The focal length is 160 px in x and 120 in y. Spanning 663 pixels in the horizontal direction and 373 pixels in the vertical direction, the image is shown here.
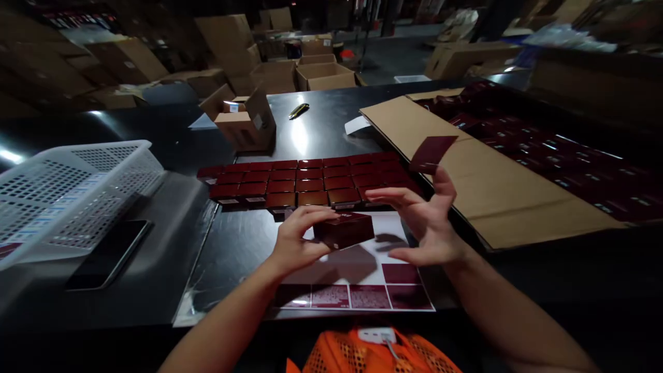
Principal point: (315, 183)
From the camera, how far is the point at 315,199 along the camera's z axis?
1.105 ft

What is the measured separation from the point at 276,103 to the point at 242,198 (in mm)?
739

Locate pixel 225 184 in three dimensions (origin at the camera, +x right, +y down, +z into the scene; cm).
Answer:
(-21.3, 0.4, 38.6)

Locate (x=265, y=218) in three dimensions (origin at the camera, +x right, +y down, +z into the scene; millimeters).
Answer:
(-118, 107, 378)

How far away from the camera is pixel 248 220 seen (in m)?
0.378

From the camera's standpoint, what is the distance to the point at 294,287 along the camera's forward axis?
27.4 centimetres

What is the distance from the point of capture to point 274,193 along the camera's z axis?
0.356 meters

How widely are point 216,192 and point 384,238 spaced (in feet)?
1.262

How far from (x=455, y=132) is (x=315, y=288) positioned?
1.815 ft

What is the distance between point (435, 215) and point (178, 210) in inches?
26.75

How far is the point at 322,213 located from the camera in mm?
215

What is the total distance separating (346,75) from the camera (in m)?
1.634

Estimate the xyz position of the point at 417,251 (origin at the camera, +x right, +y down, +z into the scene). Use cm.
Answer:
(10.2, 9.1, 16.3)

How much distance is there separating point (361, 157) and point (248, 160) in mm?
358

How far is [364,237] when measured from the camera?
0.727 ft

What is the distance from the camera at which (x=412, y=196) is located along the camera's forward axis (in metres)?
0.206

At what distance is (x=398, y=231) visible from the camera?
0.336m
